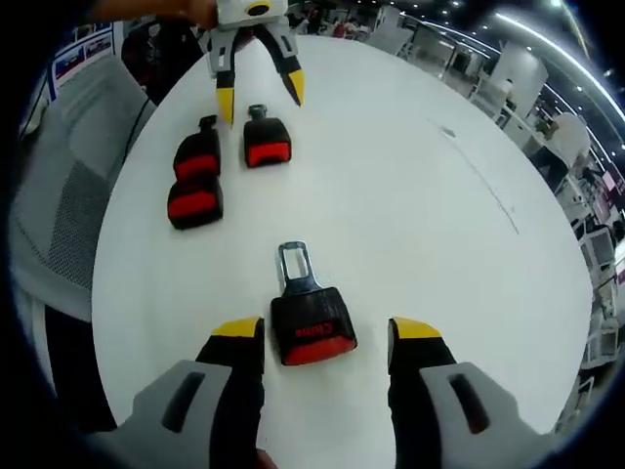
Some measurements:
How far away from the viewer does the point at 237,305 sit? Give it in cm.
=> 14.4
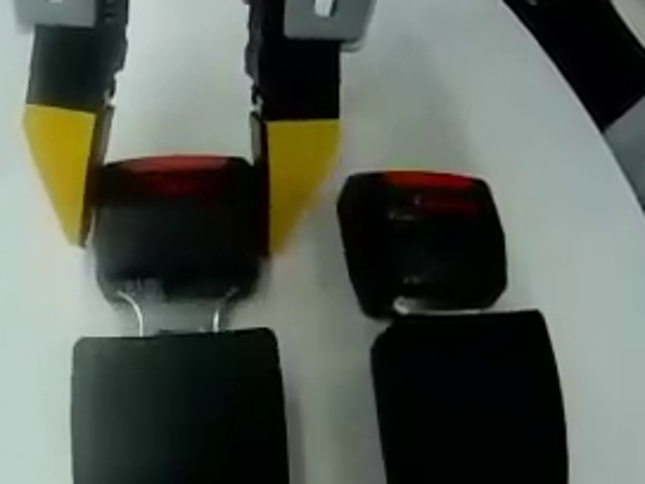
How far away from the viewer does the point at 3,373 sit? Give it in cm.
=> 12.3
